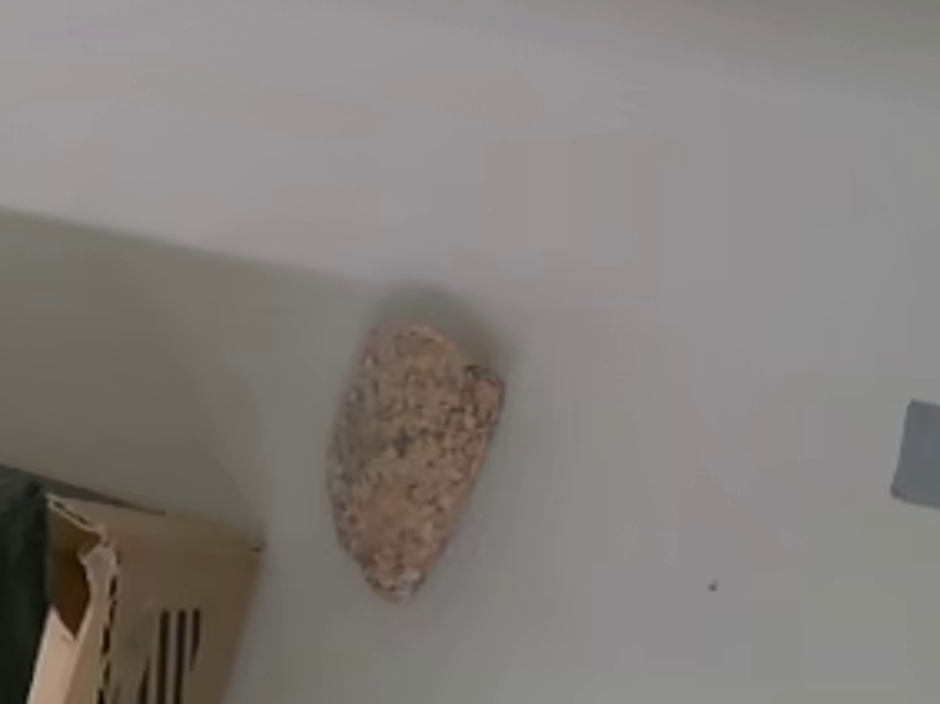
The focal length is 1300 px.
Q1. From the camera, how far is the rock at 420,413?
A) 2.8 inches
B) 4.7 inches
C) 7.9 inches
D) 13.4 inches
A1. D

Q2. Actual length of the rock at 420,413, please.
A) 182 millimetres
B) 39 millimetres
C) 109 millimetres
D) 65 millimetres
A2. D

